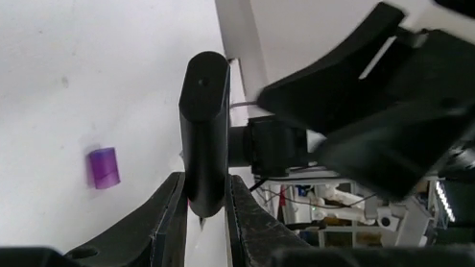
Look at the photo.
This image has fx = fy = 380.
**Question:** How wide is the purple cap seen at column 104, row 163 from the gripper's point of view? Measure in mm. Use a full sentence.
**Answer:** The purple cap seen at column 104, row 163 measures 21 millimetres across.

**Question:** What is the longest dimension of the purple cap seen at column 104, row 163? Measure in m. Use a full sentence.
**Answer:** The length of the purple cap seen at column 104, row 163 is about 0.032 metres.

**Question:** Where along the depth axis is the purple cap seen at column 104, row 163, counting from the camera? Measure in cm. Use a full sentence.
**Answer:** Along the camera's viewing axis, the purple cap seen at column 104, row 163 is 30.5 centimetres out.

